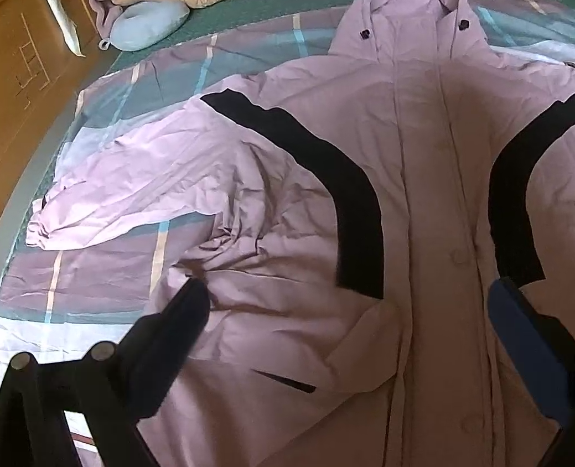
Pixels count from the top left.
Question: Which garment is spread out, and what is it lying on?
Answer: A pink coat on a plaid sheet

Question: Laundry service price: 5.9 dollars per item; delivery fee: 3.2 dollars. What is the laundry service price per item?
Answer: 5.9 dollars

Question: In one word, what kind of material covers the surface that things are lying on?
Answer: Fabric

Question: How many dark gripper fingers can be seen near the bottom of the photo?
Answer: There are two dark gripper fingers.

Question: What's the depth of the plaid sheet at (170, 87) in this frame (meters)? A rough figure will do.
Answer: 0.61

